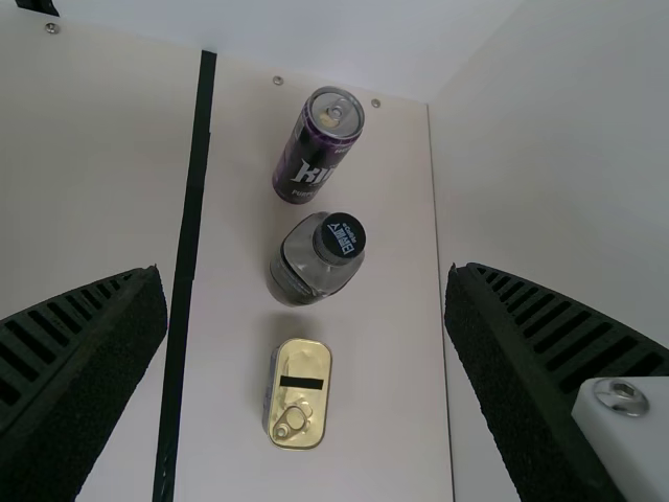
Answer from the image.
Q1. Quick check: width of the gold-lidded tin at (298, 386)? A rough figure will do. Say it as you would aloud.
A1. six centimetres

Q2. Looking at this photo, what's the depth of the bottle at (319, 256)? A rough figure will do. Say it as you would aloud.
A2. thirty-three centimetres

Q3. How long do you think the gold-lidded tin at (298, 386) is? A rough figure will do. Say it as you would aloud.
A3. ten centimetres

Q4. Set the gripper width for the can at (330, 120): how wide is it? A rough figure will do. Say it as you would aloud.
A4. five centimetres

